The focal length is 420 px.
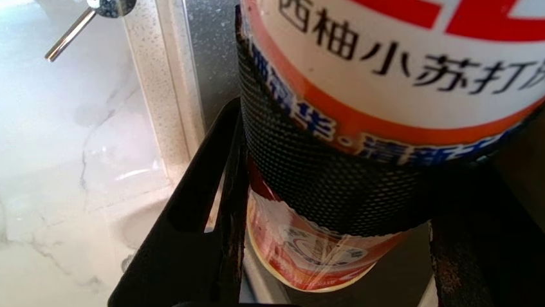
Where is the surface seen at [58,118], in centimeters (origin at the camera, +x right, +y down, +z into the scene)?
(-30.9, -5.2, 61.9)

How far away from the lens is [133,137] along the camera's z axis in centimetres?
70.5

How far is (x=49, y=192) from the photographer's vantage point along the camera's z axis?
0.70 meters

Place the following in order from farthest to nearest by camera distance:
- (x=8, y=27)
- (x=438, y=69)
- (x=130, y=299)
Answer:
(x=8, y=27)
(x=130, y=299)
(x=438, y=69)

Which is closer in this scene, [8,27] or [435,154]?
[435,154]

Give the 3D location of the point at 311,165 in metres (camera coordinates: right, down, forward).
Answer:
(0.007, 0.002, 0.079)

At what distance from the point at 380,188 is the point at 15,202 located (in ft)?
2.41

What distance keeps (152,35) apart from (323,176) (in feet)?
1.87

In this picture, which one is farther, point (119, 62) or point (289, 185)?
point (119, 62)

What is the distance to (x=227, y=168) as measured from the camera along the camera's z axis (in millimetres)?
110

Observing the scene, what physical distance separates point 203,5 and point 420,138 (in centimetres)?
47.4

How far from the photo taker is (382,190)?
0.08 metres

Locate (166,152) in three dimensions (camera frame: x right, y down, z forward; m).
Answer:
(-0.183, -0.002, 0.747)

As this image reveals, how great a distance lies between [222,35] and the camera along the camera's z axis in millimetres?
528

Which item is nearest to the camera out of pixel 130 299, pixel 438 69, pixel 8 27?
pixel 438 69

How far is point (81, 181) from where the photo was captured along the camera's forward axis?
2.342 feet

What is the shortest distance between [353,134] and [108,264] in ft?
2.97

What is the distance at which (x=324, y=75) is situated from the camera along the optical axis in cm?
6.0

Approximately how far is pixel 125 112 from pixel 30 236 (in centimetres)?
27.8

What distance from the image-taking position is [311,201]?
90mm

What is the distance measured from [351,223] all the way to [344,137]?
0.03 m

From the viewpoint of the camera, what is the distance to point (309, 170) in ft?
0.26

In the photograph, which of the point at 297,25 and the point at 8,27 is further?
the point at 8,27
